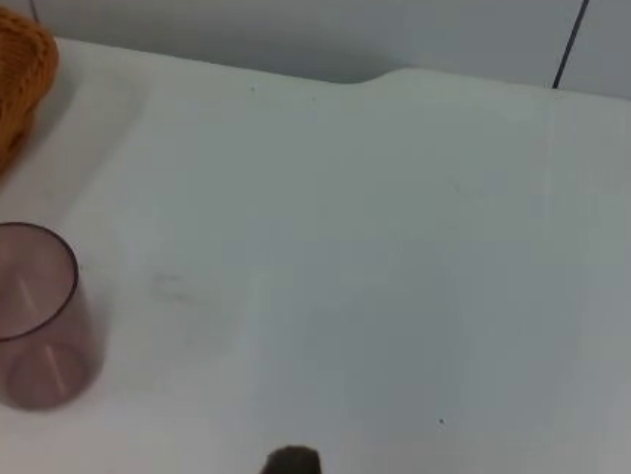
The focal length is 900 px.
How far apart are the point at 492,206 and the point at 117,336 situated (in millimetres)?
263

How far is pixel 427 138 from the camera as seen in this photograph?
0.653 metres

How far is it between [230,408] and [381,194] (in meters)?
0.189

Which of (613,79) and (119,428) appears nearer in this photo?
(119,428)

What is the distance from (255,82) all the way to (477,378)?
0.940ft

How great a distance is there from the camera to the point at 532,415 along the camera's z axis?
0.519 m

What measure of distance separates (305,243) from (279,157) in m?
0.078

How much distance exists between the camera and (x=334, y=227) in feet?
1.964

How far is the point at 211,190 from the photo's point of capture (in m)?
0.614

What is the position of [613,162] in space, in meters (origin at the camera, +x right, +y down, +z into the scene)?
(0.216, -0.054, 0.648)

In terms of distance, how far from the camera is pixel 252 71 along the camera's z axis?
68.7 centimetres

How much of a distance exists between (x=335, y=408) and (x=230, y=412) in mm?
60

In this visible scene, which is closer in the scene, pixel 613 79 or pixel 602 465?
pixel 602 465

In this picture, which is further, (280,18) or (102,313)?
(280,18)

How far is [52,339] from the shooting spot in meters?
0.449

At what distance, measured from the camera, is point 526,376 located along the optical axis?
535 millimetres

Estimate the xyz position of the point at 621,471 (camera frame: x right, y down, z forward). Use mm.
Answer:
(172, 133, 500)

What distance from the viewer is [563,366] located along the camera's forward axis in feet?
1.772

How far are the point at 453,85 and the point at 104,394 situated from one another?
0.351m

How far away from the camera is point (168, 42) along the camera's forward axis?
72.2 cm

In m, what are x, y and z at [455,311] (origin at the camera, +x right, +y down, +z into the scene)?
(0.088, 0.047, 0.561)
